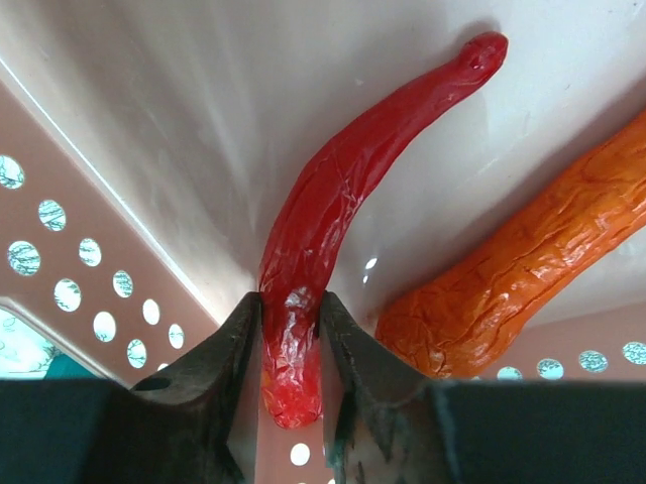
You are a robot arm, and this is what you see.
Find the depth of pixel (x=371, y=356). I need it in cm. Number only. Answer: 8.8
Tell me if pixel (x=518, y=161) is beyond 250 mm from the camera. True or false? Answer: false
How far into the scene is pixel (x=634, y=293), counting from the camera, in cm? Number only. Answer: 17.4
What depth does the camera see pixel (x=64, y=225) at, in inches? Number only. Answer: 4.4
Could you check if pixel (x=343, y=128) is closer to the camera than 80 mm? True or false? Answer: false
